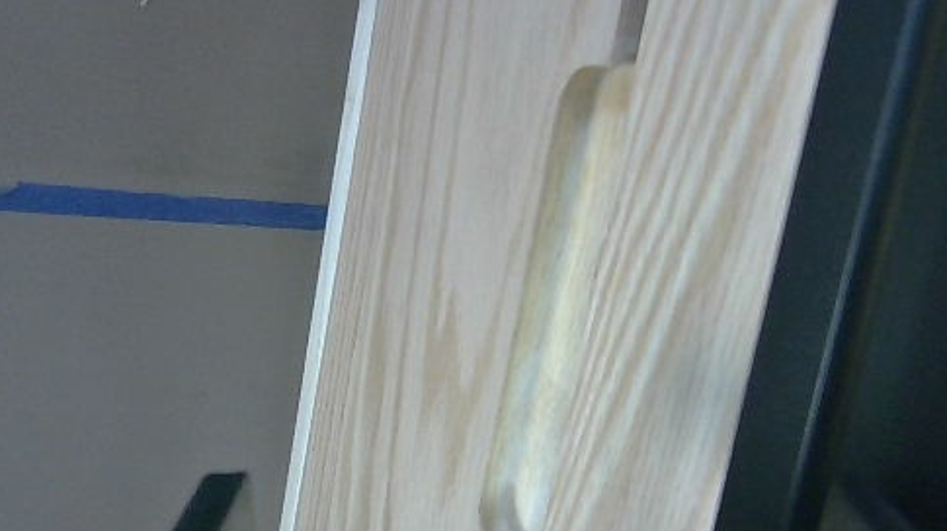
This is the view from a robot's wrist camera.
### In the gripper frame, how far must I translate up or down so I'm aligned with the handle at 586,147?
up 0.056 m

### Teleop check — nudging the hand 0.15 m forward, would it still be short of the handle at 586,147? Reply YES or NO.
NO

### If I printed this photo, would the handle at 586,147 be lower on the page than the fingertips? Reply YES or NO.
NO

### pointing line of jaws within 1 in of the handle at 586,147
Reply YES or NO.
NO

